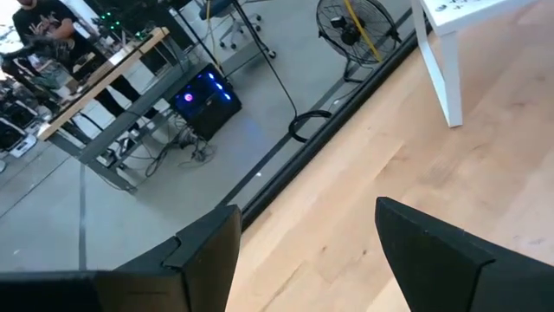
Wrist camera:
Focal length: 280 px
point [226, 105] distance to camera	2.50 meters.
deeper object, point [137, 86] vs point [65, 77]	Point [137, 86].
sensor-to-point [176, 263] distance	0.06 meters.
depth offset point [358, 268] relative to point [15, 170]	-4.57 meters.
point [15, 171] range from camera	4.85 meters.
